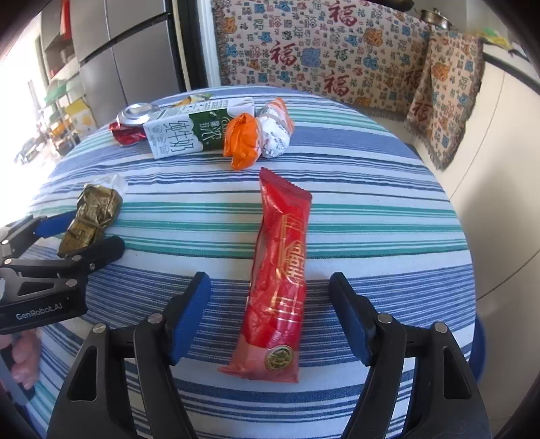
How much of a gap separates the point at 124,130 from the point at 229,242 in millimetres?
245

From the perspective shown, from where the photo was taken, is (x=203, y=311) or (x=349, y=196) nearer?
(x=203, y=311)

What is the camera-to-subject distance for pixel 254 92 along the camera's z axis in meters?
0.347

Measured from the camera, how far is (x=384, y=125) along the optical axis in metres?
0.850

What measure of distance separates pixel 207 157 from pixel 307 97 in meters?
0.243

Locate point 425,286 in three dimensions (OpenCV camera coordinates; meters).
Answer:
(0.112, 0.045, 0.112)

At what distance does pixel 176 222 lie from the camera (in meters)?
0.154

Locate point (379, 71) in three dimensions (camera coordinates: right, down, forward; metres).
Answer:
(0.488, -0.664, 0.629)

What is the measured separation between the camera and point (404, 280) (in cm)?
11.7

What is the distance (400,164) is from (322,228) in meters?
0.144

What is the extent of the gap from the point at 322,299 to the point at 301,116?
253 millimetres

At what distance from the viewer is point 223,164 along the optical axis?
0.197 metres

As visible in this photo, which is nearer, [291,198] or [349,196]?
[291,198]

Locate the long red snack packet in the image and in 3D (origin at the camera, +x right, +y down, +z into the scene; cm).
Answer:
[280, 270], at (0.6, 2.2, 9.7)

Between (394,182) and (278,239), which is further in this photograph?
(394,182)

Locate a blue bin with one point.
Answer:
[479,348]

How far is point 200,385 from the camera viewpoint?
0.273 feet

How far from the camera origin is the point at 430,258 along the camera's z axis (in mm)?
125

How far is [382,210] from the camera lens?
6.14 inches
